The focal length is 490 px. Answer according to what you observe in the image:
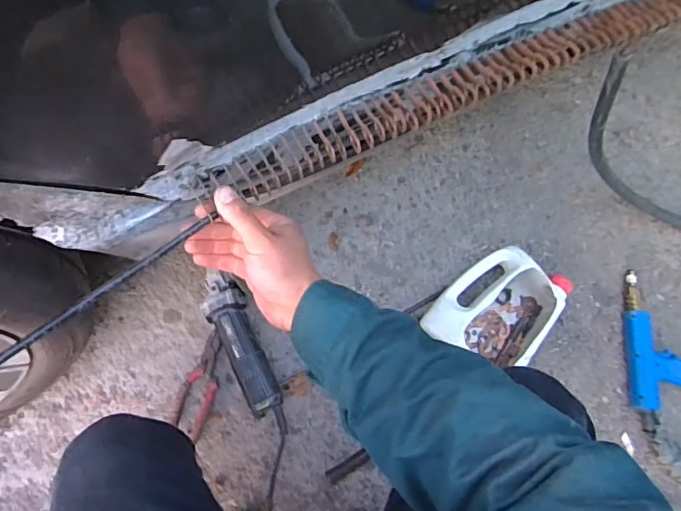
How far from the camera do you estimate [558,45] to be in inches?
21.85

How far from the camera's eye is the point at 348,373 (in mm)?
403

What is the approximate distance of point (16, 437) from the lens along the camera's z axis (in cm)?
81.4

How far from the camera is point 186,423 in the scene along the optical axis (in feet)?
2.729

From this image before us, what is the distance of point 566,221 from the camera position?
0.974 meters

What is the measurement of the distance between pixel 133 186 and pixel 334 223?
54.3 cm

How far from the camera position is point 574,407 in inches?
17.84

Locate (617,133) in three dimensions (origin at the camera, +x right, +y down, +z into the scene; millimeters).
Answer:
(576, -254, 1026)

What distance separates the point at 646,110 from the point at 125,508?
1.189 m

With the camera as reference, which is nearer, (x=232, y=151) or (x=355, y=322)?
(x=355, y=322)

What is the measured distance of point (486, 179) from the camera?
39.05 inches

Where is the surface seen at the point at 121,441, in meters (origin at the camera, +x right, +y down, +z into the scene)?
(-0.273, 0.232, 0.614)

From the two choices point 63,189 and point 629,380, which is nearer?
point 63,189

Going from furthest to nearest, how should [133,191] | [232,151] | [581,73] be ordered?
[581,73] → [232,151] → [133,191]

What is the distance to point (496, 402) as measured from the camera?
1.193ft

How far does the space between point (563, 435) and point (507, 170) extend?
2.418 ft

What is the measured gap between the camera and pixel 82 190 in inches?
15.72

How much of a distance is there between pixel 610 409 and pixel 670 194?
45.4cm

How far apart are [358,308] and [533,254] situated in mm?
642

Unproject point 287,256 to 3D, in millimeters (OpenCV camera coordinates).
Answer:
(-47, 1, 438)

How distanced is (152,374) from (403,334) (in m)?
0.602

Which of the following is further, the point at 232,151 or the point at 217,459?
the point at 217,459

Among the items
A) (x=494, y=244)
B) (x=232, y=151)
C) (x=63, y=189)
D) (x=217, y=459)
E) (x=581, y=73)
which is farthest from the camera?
(x=581, y=73)
